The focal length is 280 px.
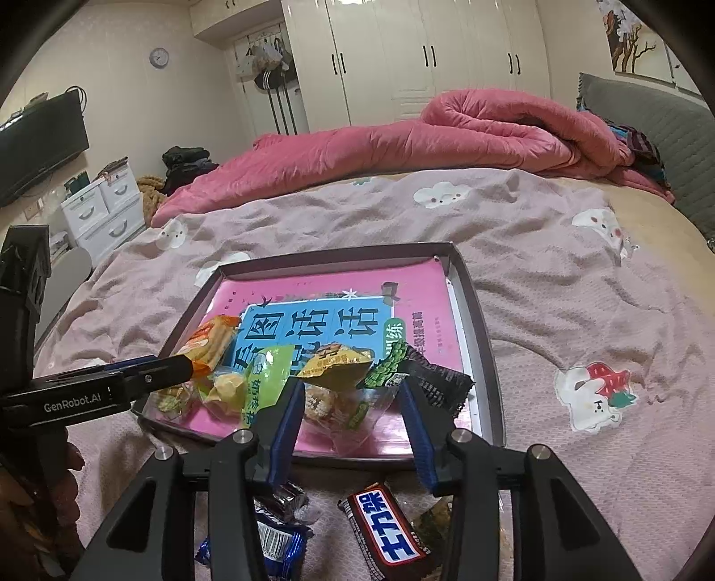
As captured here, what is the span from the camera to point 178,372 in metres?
0.151

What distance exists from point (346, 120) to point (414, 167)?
2.008 m

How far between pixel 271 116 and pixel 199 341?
3382 mm

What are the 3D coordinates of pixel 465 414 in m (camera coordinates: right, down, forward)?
(0.078, 0.072, 0.172)

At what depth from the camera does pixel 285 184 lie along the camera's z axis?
2.032 ft

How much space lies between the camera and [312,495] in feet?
0.510

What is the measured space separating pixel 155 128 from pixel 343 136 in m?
2.041

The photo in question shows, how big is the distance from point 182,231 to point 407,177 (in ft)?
1.608

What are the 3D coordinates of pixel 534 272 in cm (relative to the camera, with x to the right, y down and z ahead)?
(18.2, -4.0, 23.3)

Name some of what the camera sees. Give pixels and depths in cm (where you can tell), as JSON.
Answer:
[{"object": "pink bedsheet", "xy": [581, 313], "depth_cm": 20.2}, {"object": "chocolate bar", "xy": [389, 532], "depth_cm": 10.3}, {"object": "clear bag", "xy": [340, 402]}, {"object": "tray", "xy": [485, 358], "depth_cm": 18.4}, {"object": "red quilt", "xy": [402, 148], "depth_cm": 59.4}, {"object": "black pack", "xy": [438, 385], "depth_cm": 17.1}]

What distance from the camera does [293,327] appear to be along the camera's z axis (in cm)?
26.8

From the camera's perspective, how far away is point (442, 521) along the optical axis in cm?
10.6

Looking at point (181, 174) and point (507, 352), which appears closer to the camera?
point (507, 352)

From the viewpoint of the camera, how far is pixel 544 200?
367 mm

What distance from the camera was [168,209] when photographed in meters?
0.599

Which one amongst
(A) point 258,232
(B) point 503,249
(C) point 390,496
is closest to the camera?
(C) point 390,496

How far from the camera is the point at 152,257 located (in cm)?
47.2

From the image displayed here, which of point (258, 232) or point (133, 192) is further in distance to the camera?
point (133, 192)
